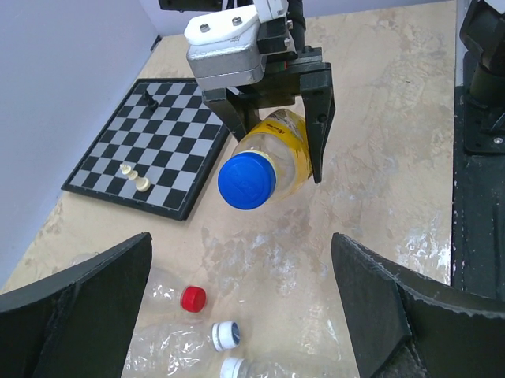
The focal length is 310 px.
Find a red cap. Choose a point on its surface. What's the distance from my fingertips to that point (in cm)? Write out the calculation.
Where the fingertips would meet: at (240, 242), depth ≈ 14.8 cm
Red cap: at (193, 301), depth ≈ 38.3 cm
Ahead = object depth - fingertip depth = 38.3 - 14.8 = 23.5 cm
Right of the fingertips ≈ -7.1 cm
Down from the fingertips ≈ 11.3 cm
Straight-line distance = √(ahead² + right² + down²) = √(23.5² + (-7.1)² + 11.3²) = 27.0 cm
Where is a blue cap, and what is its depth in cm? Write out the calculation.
Position in the image: (246, 180)
Edge pixels: (226, 201), (267, 160)
Apparent size = √((267 - 226)² + (201 - 160)²) = 58 px
Actual size ≈ 3.2 cm
Depth = focal length · actual size / apparent size = 310 · 3.2 / 58 = 17.1 cm
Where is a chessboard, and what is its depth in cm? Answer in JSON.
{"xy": [162, 131], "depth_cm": 60.5}
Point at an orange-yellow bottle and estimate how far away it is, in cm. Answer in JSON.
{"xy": [267, 168], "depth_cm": 16.7}
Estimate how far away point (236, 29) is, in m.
0.172
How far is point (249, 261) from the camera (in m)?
0.432
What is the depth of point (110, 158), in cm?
61.4
